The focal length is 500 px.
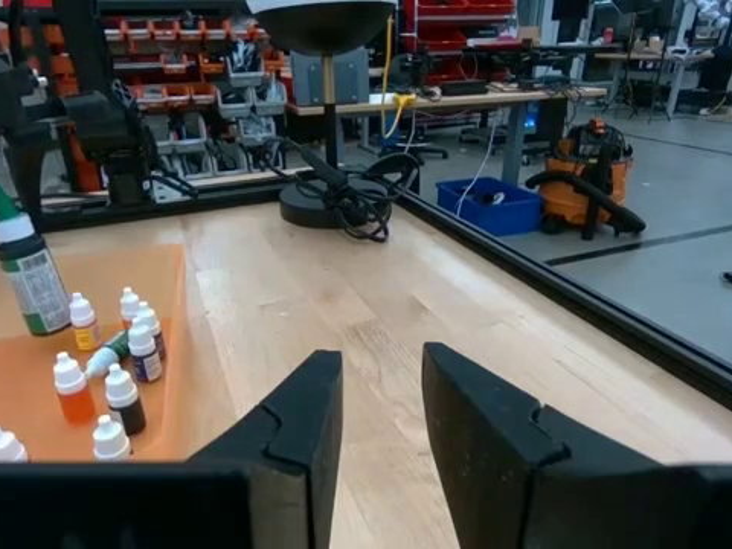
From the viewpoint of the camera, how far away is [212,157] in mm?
2215

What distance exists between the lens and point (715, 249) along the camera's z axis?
2567mm

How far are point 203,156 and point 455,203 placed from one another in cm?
139.5

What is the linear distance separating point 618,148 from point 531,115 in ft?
3.590

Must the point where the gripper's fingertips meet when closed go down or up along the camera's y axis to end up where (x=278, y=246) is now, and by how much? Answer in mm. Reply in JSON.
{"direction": "up", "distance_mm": 53}

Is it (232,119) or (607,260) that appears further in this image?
(607,260)

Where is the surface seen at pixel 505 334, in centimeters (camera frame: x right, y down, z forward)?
(11.3, 4.9, 40.7)

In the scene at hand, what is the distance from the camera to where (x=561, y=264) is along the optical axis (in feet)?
7.909

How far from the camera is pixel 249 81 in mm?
2121

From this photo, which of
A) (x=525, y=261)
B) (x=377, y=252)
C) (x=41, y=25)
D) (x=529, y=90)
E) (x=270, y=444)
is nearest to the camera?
(x=270, y=444)

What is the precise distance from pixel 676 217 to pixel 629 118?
3.003 meters

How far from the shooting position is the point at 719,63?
5.132m

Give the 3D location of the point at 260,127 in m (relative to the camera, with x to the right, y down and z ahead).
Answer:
(-0.485, -0.671, 2.218)

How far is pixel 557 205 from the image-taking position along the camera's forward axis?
2.725 metres

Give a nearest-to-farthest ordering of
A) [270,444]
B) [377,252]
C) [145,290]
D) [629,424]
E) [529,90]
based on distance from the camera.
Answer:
1. [270,444]
2. [629,424]
3. [145,290]
4. [377,252]
5. [529,90]

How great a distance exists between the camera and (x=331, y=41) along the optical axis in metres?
0.578

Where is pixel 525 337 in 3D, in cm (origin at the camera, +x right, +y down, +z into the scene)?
(12.7, 5.1, 40.3)

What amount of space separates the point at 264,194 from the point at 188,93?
1.655 m

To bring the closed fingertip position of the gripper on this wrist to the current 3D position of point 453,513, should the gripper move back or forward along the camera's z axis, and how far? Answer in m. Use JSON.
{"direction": "back", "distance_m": 0.023}

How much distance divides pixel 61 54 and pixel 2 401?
2.490 metres

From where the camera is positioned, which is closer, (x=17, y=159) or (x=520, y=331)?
(x=17, y=159)

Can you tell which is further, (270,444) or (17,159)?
(17,159)

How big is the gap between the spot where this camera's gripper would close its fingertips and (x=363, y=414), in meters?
0.223

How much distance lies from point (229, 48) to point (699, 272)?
7.685ft

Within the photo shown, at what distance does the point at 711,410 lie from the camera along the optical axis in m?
0.324

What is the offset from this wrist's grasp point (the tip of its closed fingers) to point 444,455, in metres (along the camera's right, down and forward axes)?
(0.011, 0.014, -0.019)

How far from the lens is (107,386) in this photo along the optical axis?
28.4 centimetres
